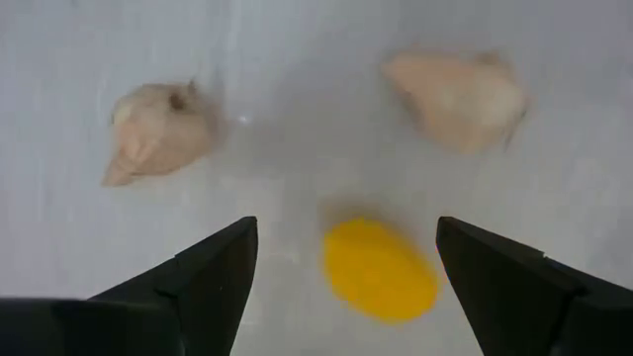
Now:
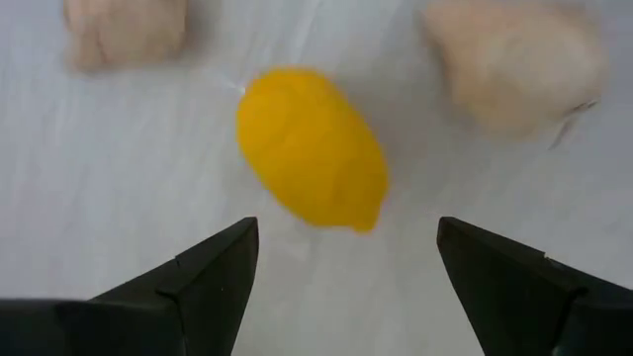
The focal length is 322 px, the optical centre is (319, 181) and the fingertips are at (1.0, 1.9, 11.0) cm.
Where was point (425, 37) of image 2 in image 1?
[391, 84]
